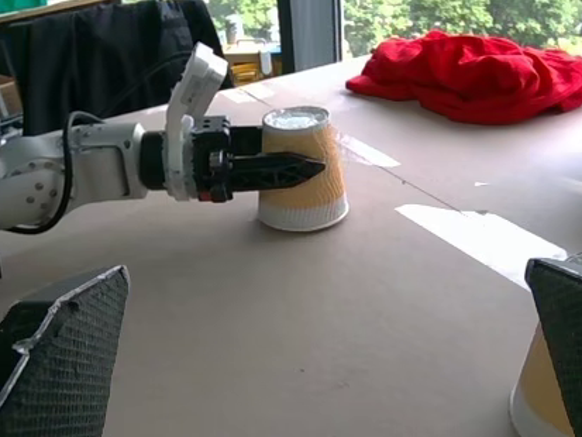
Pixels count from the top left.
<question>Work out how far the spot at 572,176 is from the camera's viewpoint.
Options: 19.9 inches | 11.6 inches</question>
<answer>19.9 inches</answer>
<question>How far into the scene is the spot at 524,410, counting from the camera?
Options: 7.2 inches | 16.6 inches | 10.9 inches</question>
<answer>10.9 inches</answer>
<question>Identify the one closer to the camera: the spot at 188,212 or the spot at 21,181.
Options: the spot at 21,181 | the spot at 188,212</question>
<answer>the spot at 21,181</answer>
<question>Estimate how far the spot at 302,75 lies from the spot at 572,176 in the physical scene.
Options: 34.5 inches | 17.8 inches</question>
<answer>17.8 inches</answer>
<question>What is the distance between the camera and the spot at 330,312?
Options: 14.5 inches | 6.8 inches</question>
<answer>14.5 inches</answer>
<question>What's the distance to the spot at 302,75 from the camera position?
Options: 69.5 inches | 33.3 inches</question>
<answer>33.3 inches</answer>
